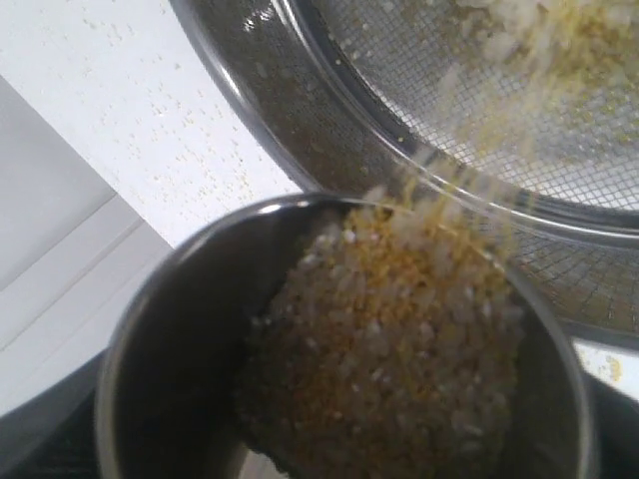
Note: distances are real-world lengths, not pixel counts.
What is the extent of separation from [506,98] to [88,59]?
26.8 cm

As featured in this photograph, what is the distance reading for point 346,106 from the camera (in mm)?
186

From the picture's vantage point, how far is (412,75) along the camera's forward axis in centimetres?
16.9

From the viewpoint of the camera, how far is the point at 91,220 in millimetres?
850

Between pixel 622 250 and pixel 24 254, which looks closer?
pixel 622 250

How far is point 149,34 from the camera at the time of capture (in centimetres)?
25.8

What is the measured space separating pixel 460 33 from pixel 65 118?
36.1 centimetres

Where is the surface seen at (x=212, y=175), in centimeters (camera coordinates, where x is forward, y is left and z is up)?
(32.7, 7.1, 2.8)

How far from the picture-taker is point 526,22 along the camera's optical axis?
0.14m

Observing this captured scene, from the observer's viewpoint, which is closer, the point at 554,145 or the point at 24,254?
the point at 554,145

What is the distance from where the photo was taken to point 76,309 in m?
0.81

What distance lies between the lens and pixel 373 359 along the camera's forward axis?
0.280 ft

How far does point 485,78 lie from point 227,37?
0.08 m

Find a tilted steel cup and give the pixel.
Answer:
[171,330]

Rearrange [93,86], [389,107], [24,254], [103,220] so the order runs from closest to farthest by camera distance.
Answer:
[389,107] → [93,86] → [24,254] → [103,220]

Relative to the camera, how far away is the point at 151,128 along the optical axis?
330 millimetres

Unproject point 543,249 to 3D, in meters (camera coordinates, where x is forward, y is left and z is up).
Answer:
(0.166, -0.076, -0.011)

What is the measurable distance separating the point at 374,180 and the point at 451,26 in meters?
0.06
